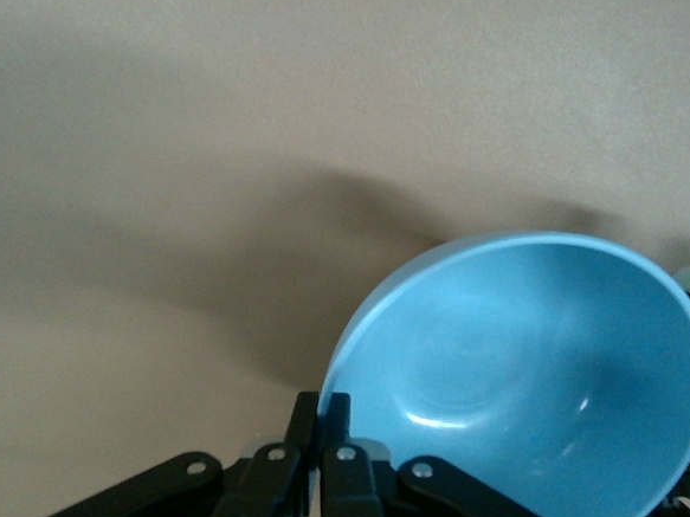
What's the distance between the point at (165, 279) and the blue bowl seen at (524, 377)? 19.3 cm
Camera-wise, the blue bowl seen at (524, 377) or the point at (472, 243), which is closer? the point at (472, 243)
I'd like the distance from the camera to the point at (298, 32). 21.7 cm
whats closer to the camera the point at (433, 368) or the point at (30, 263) the point at (433, 368)
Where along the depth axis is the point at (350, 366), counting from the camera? 17.3 cm
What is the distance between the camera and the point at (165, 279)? 25.9 cm
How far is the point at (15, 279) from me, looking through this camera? 25.6 cm
